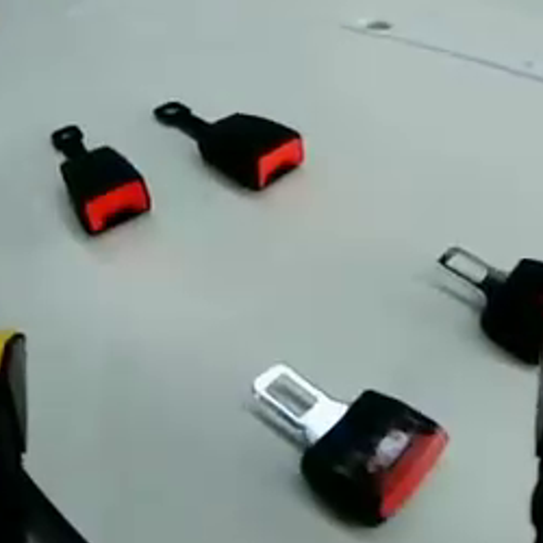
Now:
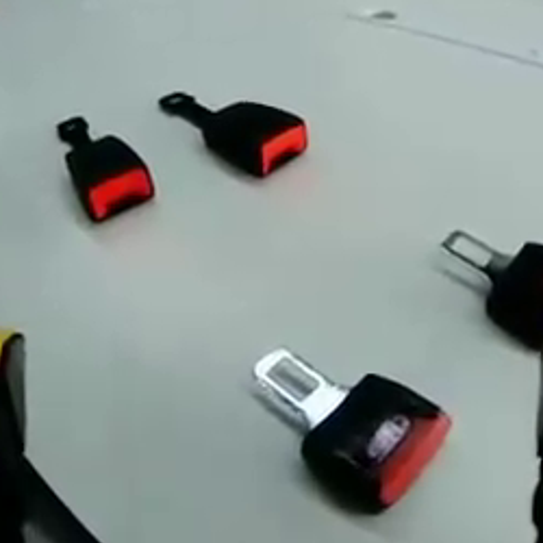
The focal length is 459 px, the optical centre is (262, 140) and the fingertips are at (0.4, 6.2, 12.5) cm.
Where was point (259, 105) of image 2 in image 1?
[255, 117]
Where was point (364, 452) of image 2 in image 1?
[363, 467]
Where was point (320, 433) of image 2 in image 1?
[319, 448]
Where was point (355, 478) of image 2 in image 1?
[353, 493]
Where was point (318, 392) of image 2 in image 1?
[317, 407]
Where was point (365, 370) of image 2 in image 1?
[364, 386]
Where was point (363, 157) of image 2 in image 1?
[359, 170]
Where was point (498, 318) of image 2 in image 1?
[493, 334]
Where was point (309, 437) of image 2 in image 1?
[309, 452]
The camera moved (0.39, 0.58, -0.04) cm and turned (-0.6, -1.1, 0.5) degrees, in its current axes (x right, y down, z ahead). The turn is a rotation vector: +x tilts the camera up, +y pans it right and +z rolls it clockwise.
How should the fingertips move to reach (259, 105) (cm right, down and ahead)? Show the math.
In image 1: (255, 117)
Lens distortion: small
With the camera's turn undone = (255, 117) rotated by (0.6, 1.1, -0.5) degrees = (264, 112)
Parallax in y = 112 - 105 = 7 px, too small to triangulate
Estimated depth ≈ 35.5 cm
Right of the camera = (x - centre x) * depth / focal length = (259 - 262) * 35.5 / 459 = -0.2 cm
Down from the camera = (y - centre y) * depth / focal length = (105 - 140) * 35.5 / 459 = -2.7 cm
From the fingertips = (right, down, depth) - fingertips = (-0.2, -2.7, 35.5) - (0.4, 6.2, 12.5) = (-0.6, -8.9, 23.0) cm
Would closing now pinch that exact spot? no
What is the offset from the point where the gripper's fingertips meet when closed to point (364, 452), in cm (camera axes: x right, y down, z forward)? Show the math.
In image 1: (363, 467)
Lens distortion: too large to triangulate
Estimated depth ≈ 13.8 cm
Right of the camera ≈ 3.8 cm
Down from the camera ≈ 11.6 cm
From the fingertips = (right, down, depth) - fingertips = (3.8, 11.6, 13.8) - (0.4, 6.2, 12.5) = (3.4, 5.4, 1.3) cm
Would closing now pinch that exact spot? no
